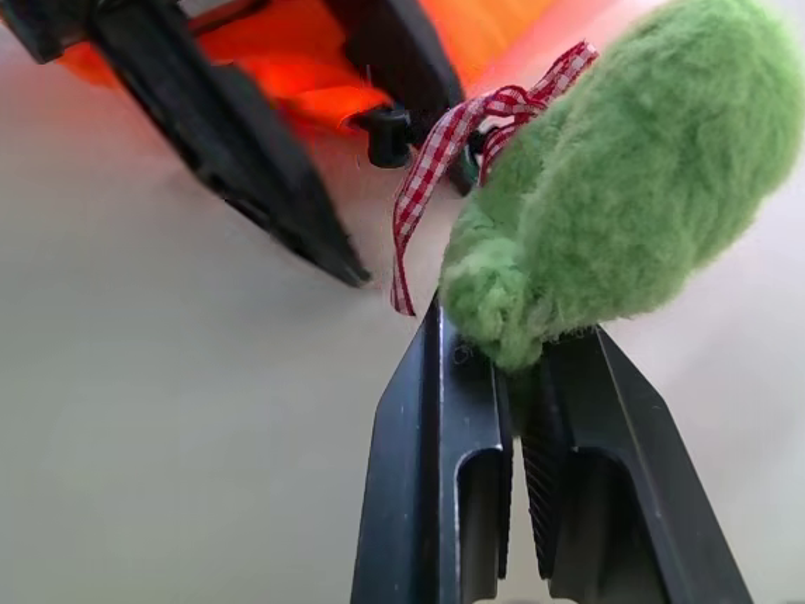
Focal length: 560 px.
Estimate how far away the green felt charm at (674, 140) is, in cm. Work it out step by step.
Real span ~ 4.7 cm
Edge pixels: (465, 336), (790, 33)
Span in pixels = sqrt((790 - 465)**2 + (336 - 33)**2) = 444 px
Distance from the camera = focal length * real span / span in pixels = 560 * 4.7 / 444 = 5.9 cm
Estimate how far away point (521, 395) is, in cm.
7.0
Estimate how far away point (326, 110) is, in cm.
13.9
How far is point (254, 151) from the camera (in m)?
0.113
